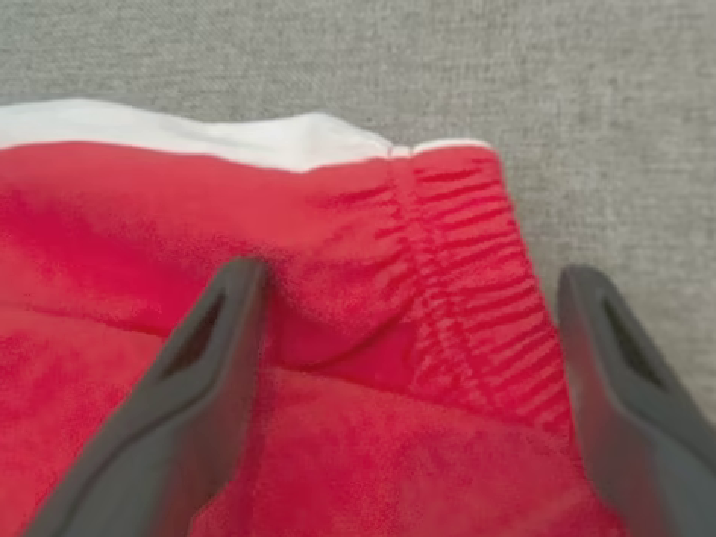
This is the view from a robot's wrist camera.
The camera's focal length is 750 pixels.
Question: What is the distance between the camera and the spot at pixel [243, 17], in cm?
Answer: 15.5

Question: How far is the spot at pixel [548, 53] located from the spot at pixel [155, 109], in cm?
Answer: 7.7

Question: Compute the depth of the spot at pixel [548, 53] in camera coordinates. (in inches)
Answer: 5.2

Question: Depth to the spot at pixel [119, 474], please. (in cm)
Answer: 7.6

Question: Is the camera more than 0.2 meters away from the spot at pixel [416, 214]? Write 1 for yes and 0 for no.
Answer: 0

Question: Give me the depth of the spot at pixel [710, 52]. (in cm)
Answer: 12.3

